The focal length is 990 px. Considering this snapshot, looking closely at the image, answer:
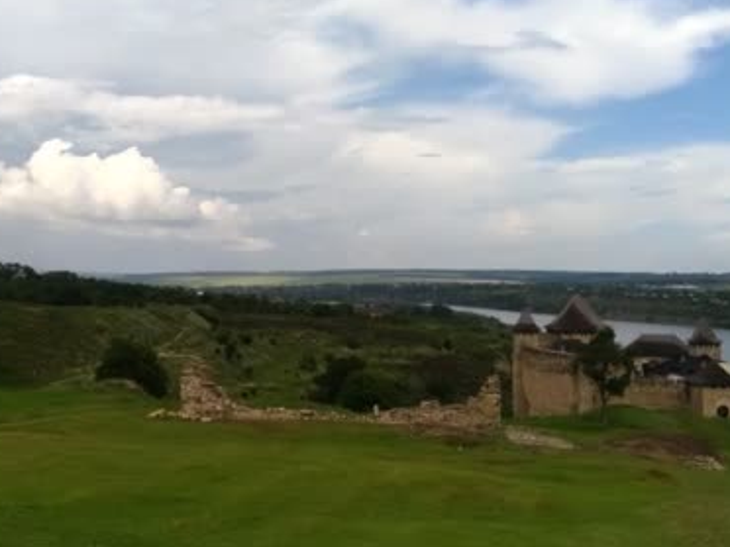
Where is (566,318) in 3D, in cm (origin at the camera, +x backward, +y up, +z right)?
(-5420, -242, 1074)

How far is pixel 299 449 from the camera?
23.2m

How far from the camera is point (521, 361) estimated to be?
49617 millimetres

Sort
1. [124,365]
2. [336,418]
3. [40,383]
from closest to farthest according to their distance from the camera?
[336,418], [124,365], [40,383]

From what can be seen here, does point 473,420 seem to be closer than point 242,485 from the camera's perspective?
No

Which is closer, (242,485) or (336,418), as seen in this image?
(242,485)

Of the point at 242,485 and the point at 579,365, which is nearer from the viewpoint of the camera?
the point at 242,485

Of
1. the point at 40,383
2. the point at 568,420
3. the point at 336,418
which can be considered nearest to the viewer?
the point at 336,418

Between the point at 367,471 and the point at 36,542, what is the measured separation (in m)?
8.03

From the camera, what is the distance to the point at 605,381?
43.6 metres

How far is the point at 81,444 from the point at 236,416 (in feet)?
24.0

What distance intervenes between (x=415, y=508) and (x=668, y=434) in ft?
61.9

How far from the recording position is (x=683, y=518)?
18028mm

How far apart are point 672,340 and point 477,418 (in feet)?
117

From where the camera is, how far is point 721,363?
56.1m

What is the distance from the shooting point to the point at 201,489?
1736 cm

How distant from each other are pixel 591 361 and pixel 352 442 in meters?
20.3

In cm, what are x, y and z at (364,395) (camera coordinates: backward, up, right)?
(-5429, -664, -8)

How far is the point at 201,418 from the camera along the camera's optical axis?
27958 mm

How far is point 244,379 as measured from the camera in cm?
7633

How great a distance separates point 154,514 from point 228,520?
1.21 m

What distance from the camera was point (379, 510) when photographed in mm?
16817

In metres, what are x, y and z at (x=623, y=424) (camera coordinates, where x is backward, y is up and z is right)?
(-40.38, -6.00, 10.20)
